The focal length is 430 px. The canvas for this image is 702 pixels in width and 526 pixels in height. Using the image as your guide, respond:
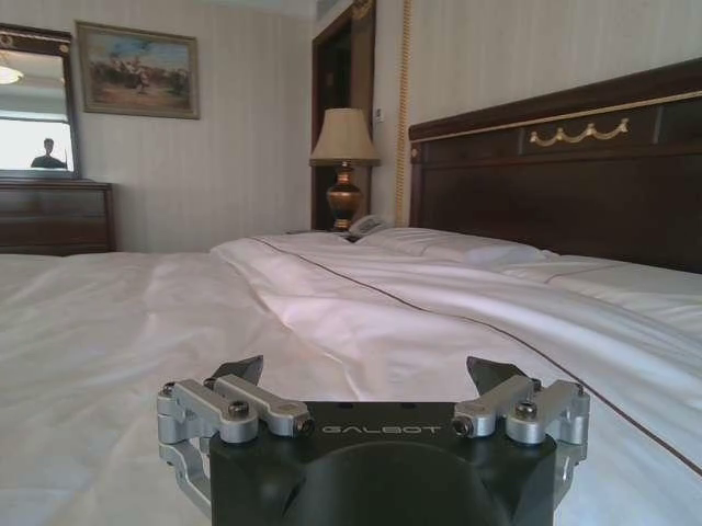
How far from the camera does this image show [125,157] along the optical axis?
3211mm

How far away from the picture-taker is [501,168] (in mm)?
1661

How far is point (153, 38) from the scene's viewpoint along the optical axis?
314.2cm

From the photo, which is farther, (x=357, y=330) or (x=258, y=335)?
(x=258, y=335)

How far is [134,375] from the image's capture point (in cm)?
57.6

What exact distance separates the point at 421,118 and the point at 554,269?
1.394 meters

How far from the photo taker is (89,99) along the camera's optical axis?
3.047 m

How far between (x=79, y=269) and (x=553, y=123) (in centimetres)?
153.8

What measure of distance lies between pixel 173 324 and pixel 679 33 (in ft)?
4.664

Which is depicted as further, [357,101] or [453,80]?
[357,101]

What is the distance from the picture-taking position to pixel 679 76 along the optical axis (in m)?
1.064

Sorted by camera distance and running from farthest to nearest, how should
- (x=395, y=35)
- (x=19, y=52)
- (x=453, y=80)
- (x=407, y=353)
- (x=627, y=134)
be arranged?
(x=19, y=52) > (x=395, y=35) > (x=453, y=80) > (x=627, y=134) > (x=407, y=353)

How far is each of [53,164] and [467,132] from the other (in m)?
2.860

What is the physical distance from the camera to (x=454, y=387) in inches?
16.51

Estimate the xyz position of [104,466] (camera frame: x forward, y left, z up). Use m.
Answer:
(0.393, 0.224, -0.185)

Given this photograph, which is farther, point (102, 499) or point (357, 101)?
point (357, 101)

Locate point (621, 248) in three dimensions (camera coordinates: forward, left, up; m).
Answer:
(1.254, -0.808, 0.054)

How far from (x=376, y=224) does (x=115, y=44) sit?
239.0cm

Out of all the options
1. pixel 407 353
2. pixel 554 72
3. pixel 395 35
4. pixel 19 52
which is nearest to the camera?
pixel 407 353

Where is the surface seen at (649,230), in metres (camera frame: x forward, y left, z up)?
(1.176, -0.837, 0.099)

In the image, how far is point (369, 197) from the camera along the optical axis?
2.798 m

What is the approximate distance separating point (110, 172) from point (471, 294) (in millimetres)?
3301

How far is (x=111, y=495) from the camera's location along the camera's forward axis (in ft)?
1.175
